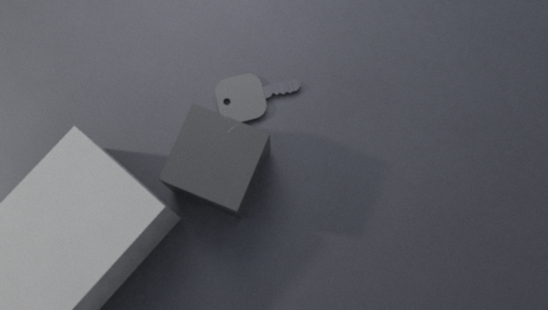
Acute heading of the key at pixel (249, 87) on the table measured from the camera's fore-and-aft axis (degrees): 78
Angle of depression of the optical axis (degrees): 79
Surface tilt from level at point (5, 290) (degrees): 0
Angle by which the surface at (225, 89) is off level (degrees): 0
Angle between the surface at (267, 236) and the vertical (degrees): 90
